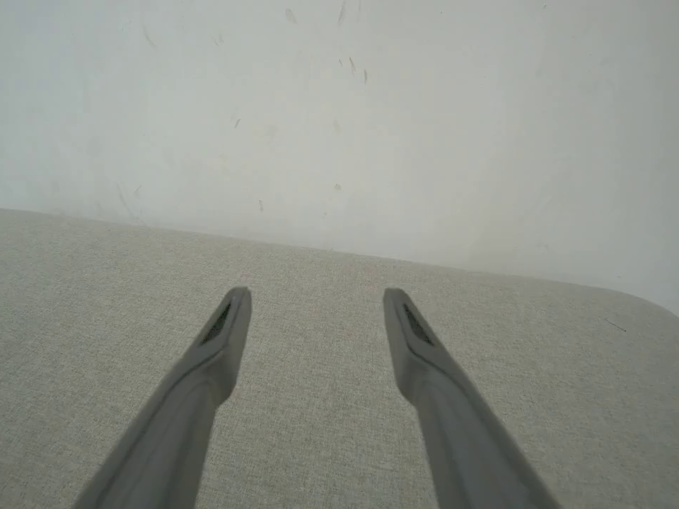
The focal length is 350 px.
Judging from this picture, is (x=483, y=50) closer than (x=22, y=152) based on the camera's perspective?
Yes

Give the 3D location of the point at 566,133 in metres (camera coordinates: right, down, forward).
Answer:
(0.281, -0.151, 0.444)

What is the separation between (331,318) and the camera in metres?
0.321

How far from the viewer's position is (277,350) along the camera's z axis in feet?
0.922

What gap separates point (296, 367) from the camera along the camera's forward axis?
0.268m

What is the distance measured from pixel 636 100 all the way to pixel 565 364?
333 mm

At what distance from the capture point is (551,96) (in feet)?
1.393

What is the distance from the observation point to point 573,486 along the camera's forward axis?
213 millimetres

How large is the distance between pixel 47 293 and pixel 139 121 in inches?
12.54

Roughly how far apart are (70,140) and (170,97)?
21.9 centimetres

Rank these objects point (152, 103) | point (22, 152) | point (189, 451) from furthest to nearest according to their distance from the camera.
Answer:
point (22, 152), point (152, 103), point (189, 451)

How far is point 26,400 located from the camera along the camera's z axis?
220 mm

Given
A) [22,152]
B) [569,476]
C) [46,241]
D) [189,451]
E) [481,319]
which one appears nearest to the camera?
[189,451]

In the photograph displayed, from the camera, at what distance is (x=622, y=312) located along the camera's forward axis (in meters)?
0.395

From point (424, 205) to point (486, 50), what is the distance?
20.6 cm

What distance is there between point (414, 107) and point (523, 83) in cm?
12.6

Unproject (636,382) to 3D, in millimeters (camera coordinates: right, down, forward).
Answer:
(249, 107, 298)

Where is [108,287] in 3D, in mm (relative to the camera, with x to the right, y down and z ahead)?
(-229, 33, 329)

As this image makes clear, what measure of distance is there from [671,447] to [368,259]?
0.301 m

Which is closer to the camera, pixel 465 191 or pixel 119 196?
pixel 465 191

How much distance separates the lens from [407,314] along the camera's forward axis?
0.094 meters

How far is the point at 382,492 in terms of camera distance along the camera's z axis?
20.0cm

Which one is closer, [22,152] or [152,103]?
[152,103]
